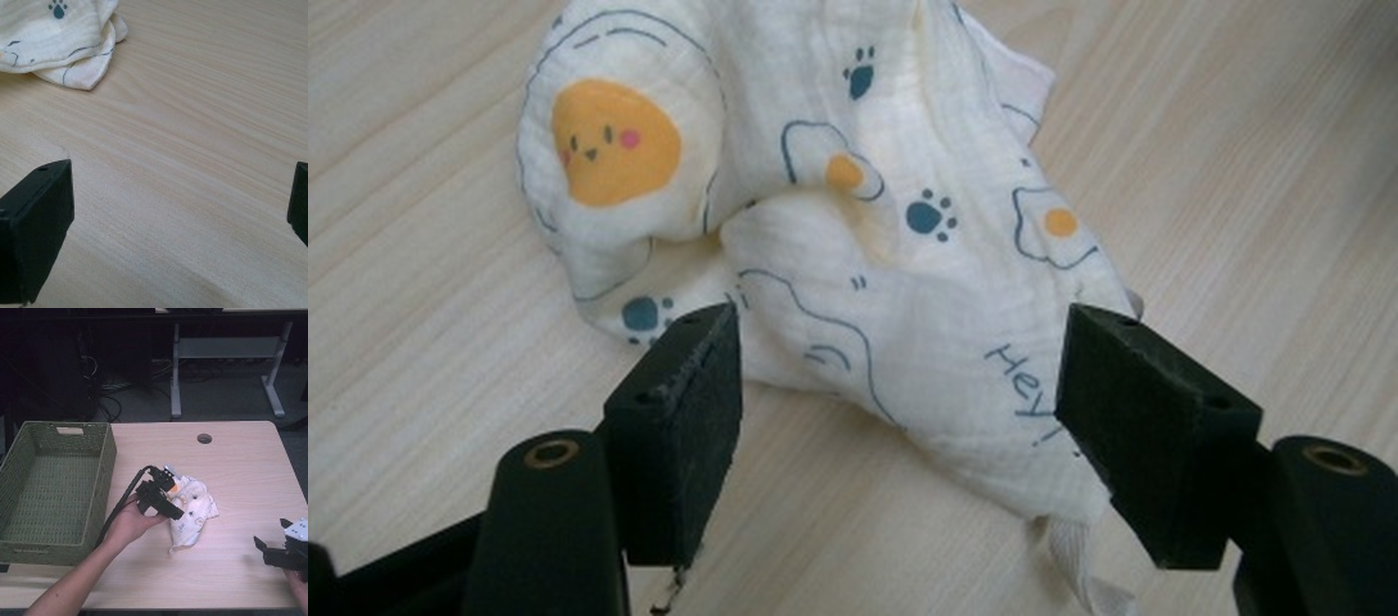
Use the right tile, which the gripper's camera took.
Depth to the point at <1036, 86>, please. In inches, please. -> 7.5 inches
What's the depth of the cloth near <874, 219> in this frame, in inches? -> 5.5 inches
Checking: how far is the cloth near <874, 219> from the point at <1036, 86>, in inches? -> 3.7 inches
